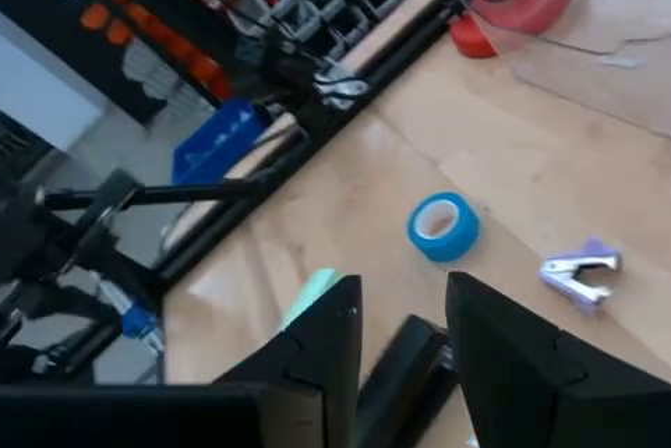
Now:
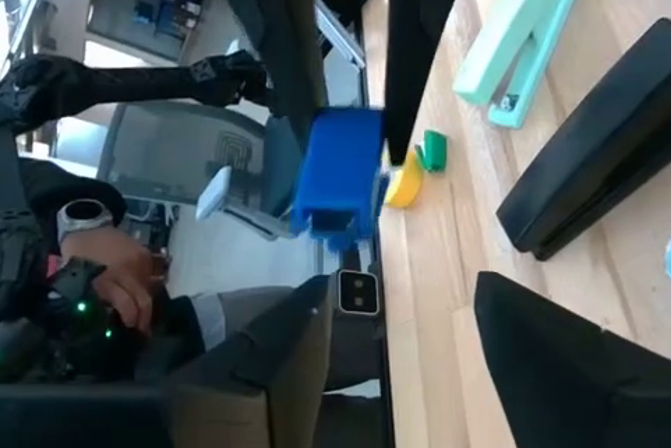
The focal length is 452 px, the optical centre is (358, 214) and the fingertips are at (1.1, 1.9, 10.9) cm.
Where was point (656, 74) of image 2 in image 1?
[411, 354]
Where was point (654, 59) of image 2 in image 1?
[409, 345]
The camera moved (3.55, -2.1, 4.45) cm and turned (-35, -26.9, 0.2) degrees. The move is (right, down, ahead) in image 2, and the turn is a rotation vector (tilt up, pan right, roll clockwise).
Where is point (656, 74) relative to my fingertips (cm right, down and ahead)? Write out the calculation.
Same point in image 1: (411, 354)
Lens distortion: small, but the shift is too small to rely on once the turn is undone
Estimated depth ≈ 21.2 cm
Right of the camera ≈ 14.2 cm
Down from the camera ≈ -6.6 cm
Offset = (right, down, depth) − fingertips = (14.2, -6.6, 21.2) − (1.1, 1.9, 10.9) = (13.1, -8.5, 10.3) cm
If I closed now, would that point be between the fingertips? no
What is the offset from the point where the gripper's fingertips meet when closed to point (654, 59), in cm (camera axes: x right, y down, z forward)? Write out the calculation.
Same point in image 1: (409, 345)
Lens distortion: small, but the shift is too small to rely on once the turn is undone
Estimated depth ≈ 21.3 cm
Right of the camera ≈ 14.2 cm
Down from the camera ≈ -7.4 cm
Offset = (right, down, depth) − fingertips = (14.2, -7.4, 21.3) − (1.1, 1.9, 10.9) = (13.1, -9.3, 10.4) cm
If I closed now, would that point be between the fingertips? no
